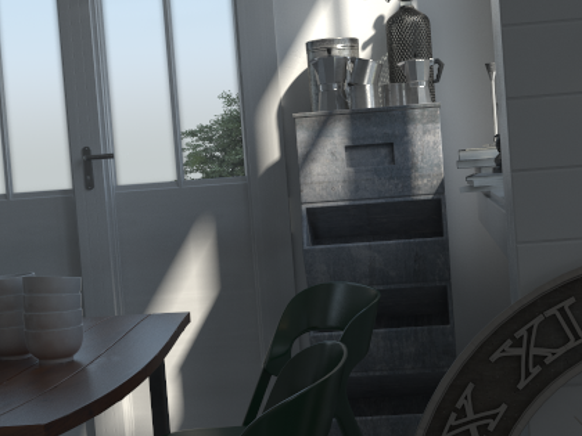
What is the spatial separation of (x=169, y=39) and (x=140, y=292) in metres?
1.04

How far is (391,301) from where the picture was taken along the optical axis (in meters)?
4.36

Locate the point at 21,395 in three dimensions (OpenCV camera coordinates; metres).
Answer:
(-0.56, 0.37, 2.56)

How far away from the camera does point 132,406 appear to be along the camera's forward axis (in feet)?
16.7

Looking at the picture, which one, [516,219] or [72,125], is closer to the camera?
[516,219]

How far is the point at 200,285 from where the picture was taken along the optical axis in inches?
198

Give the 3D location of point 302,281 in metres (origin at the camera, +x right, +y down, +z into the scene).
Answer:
(0.05, 0.26, 4.94)

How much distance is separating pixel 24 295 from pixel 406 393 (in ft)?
6.24

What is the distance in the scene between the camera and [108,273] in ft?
16.4

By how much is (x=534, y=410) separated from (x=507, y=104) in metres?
0.62

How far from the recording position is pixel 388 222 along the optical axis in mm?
4381

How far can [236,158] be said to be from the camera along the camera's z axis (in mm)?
5001

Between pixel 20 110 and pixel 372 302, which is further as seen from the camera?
pixel 20 110

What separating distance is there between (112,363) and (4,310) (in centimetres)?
34

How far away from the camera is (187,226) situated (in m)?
5.02

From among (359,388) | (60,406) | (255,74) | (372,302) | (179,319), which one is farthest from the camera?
(255,74)

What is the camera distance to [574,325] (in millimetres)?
2434

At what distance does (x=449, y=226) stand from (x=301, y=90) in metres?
0.80

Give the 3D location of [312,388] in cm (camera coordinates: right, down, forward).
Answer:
(4, 29, 207)

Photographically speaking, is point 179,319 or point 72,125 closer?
point 179,319

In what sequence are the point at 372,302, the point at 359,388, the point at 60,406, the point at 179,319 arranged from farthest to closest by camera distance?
the point at 359,388 → the point at 179,319 → the point at 372,302 → the point at 60,406

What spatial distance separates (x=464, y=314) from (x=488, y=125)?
0.76 metres

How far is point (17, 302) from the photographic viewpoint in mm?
3048
